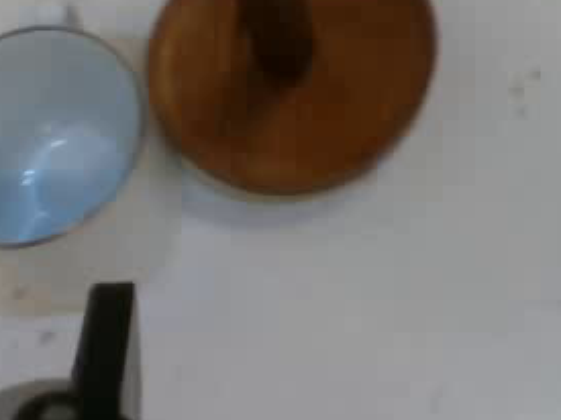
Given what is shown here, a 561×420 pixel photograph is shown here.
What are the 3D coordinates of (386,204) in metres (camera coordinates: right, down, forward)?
(0.050, -0.003, 0.597)

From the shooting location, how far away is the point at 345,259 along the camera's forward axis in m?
0.589

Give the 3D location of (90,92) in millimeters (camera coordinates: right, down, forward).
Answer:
(-94, -58, 604)

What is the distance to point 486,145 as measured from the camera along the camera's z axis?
0.599m

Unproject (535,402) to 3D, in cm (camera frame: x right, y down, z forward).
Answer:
(10.8, 8.1, 55.0)

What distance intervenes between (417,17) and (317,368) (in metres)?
0.183

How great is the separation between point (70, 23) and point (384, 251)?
0.199m

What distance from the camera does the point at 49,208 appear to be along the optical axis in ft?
2.064

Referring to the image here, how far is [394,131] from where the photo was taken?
0.601 meters

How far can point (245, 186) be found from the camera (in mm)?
602

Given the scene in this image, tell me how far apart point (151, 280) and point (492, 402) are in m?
0.168

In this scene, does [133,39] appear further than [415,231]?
Yes

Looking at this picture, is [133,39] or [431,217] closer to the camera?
[431,217]

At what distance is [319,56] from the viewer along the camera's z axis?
2.056 feet

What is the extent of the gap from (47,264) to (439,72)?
21.7 cm

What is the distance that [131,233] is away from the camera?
21.62 inches

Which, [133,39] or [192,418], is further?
[133,39]

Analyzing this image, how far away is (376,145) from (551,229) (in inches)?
3.49

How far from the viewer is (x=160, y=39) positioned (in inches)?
25.43

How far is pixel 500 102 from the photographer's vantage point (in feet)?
1.988

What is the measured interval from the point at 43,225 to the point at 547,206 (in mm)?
247
